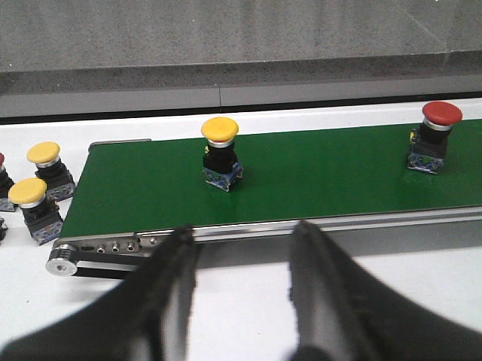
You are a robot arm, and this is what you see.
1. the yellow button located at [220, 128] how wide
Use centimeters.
Around 3.8 cm, I'd say.
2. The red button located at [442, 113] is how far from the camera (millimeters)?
I'd say 388 mm.
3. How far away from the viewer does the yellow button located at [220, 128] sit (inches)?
The camera is 14.8 in from the yellow button located at [220, 128].
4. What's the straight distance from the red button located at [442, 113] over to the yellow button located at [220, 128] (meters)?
Roughly 0.232 m.
